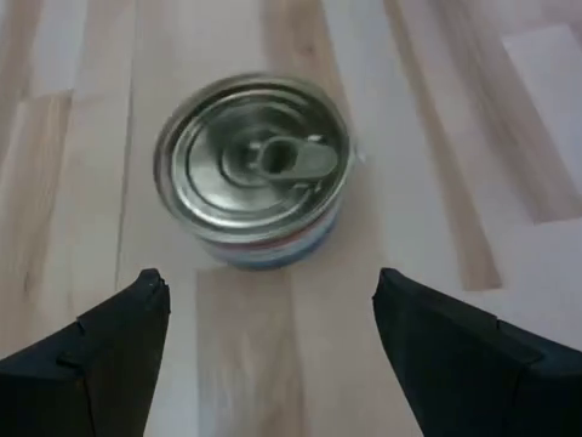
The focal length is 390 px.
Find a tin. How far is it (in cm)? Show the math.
Position in the image: (255, 164)
Opposite edges: (157, 143), (340, 190)
Span in the image = sqrt((340 - 157)**2 + (190 - 143)**2) = 189 px
Real span ~ 8.5 cm
Distance from the camera = focal length * real span / span in the image = 390 * 8.5 / 189 = 17.5 cm
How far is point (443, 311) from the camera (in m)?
0.078
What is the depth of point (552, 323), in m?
0.153
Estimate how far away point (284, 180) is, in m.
0.163
